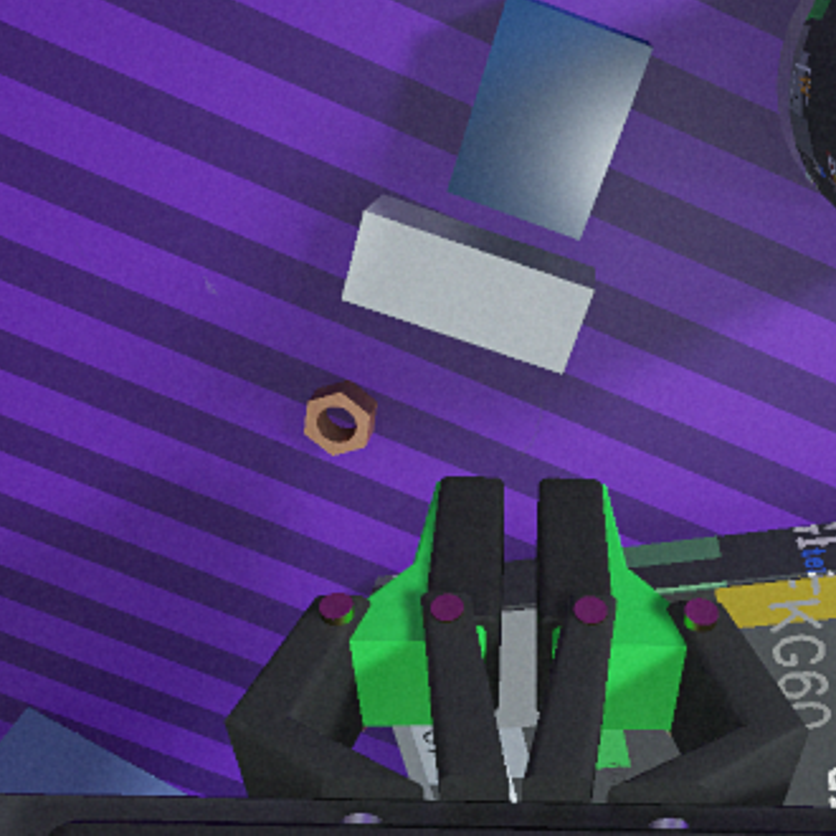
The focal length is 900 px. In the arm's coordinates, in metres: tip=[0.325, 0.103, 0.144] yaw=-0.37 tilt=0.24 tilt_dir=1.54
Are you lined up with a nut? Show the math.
Nut: pixel (333, 431)
Spot straight below the gripper: (548, 352)
Error right in the image ≈ -0.055 m
Error up in the image ≈ -0.024 m
Image right, in the arm's axes = (cos(yaw), sin(yaw)) = (cos(-0.37), sin(-0.37)) = (0.932, -0.362)
Image up, in the arm's axes = (-sin(yaw), cos(yaw)) = (0.362, 0.932)
Move = error right × image right + error up × image up = -0.055 × (0.932, -0.362) + (-0.024) × (0.362, 0.932) = (-0.060, -0.002) m
New position = tip + move = (0.325, 0.103) + (-0.060, -0.002) = (0.265, 0.101) m
Length of the move = √((-0.060)² + (-0.002)²) = 0.060 m
Lined up (within 0.02 m)? 0.060 ≥ 0.02, so no
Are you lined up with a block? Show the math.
Block: pixel (469, 282)
Spot straight below the gripper: (548, 352)
Error right in the image ≈ -0.017 m
Error up in the image ≈ 0.024 m
Image right, in the arm's axes = (cos(yaw), sin(yaw)) = (cos(-0.37), sin(-0.37)) = (0.932, -0.362)
Image up, in the arm's axes = (-sin(yaw), cos(yaw)) = (0.362, 0.932)
Move = error right × image right + error up × image up = -0.017 × (0.932, -0.362) + 0.024 × (0.362, 0.932) = (-0.007, 0.029) m
New position = tip + move = (0.325, 0.103) + (-0.007, 0.029) = (0.318, 0.132) m
Length of the move = √((-0.007)² + 0.029²) = 0.030 m
Lined up (within 0.02 m)? 0.030 ≥ 0.02, so no
